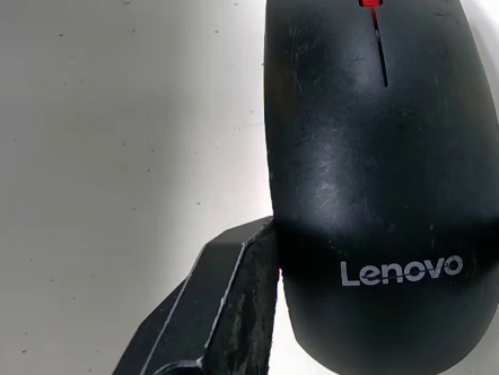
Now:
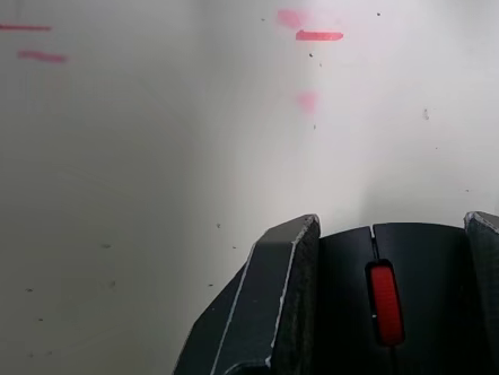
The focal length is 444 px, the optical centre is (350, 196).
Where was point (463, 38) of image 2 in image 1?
out of view
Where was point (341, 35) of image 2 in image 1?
out of view
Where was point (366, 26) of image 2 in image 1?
out of view
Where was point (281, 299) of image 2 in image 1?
on the gripper
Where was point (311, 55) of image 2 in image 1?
out of view
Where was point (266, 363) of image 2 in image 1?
on the gripper
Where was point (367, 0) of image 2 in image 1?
out of view
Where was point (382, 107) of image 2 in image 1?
out of view
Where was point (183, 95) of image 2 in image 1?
out of view
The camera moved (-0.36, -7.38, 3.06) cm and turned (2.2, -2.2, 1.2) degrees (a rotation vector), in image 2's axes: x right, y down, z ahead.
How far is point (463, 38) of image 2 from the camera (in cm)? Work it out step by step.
In image 1: out of view, so can't triangulate
Depth by eye ≈ 13.0 cm
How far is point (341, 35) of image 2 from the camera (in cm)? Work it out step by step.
In image 1: out of view, so can't triangulate
Depth by eye ≈ 13.1 cm
